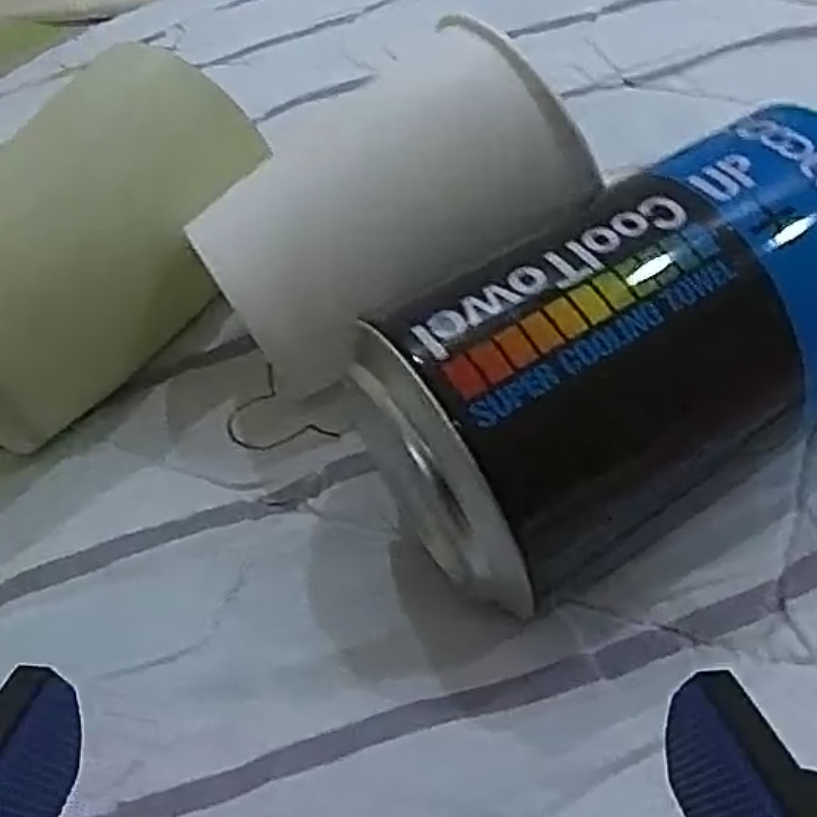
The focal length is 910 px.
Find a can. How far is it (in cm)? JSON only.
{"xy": [544, 404], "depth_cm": 14.3}
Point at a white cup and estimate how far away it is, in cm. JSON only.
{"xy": [388, 185], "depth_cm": 19.8}
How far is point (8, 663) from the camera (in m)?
0.20
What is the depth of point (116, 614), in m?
0.20
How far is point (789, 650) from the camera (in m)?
0.16
